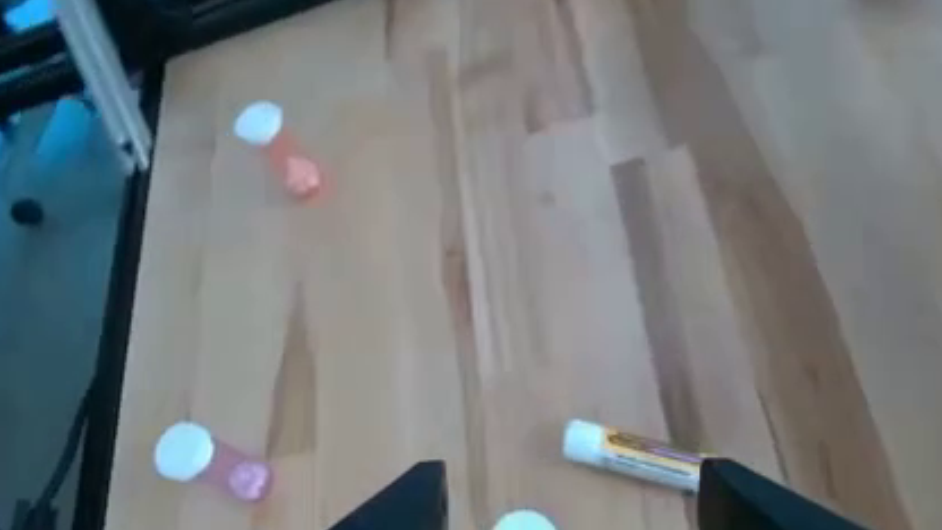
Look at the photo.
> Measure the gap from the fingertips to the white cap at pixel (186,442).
roughly 28.3 centimetres
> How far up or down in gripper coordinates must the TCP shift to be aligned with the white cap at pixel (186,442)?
9.9 centimetres down
